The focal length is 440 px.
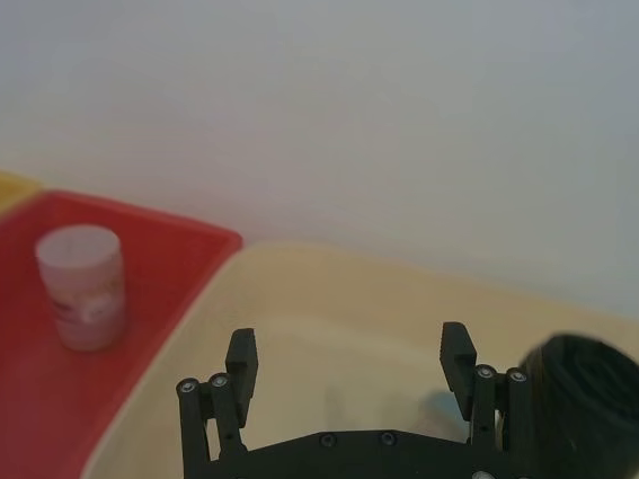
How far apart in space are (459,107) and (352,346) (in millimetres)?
197

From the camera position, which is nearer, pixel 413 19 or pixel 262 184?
pixel 413 19

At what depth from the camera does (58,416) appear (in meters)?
0.266

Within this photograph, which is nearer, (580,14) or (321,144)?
(580,14)

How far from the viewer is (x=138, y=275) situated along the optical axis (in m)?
0.363

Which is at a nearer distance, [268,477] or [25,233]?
[268,477]

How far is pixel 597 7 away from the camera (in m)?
0.271

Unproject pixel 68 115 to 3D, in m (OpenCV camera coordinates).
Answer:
(-0.218, -0.108, 0.386)

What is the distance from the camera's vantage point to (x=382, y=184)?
369 mm

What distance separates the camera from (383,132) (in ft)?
1.132

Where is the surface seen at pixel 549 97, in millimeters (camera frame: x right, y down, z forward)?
(162, -100, 306)

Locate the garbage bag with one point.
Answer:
(598,401)

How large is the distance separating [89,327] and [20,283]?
0.092 meters

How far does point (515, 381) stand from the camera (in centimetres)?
14.2

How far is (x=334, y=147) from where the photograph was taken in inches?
14.12

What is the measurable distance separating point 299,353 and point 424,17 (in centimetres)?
25.2

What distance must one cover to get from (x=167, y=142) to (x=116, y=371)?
192 mm

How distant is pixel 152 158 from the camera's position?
393 millimetres
